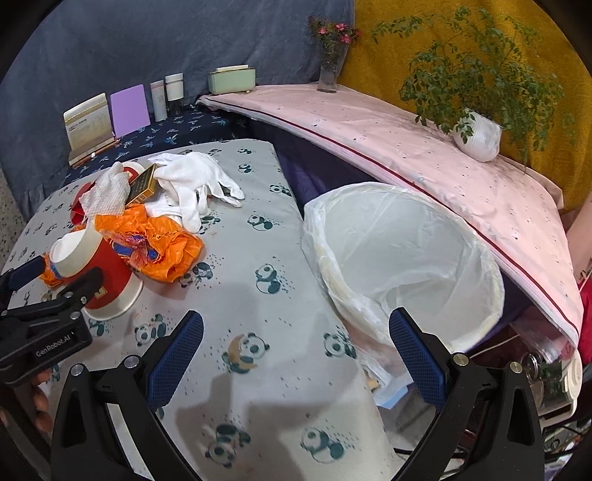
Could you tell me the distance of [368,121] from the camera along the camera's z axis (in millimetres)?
527

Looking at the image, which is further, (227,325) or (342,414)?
(227,325)

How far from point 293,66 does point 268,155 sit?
3.045 ft

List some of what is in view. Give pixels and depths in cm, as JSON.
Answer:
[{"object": "white-lined waste bin", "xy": [403, 259], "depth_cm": 37.5}]

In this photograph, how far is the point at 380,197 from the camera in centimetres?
31.9

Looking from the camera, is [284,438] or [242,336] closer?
[284,438]

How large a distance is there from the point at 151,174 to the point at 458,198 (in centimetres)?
44.1

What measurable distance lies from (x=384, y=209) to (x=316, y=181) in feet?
1.343

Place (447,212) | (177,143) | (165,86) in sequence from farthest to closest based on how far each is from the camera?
1. (165,86)
2. (177,143)
3. (447,212)

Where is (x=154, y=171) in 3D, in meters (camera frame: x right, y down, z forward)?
(-0.185, -0.099, 0.243)

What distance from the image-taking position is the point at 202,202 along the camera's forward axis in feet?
0.835

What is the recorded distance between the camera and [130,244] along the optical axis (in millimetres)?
193

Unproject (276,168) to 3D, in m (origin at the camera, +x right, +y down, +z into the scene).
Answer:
(-0.035, -0.134, 0.367)

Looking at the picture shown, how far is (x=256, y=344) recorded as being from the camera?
16.4cm

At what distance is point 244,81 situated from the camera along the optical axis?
28.87 inches

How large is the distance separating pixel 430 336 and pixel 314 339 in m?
0.106

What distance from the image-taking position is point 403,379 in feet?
0.626

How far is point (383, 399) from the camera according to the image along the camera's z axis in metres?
0.199
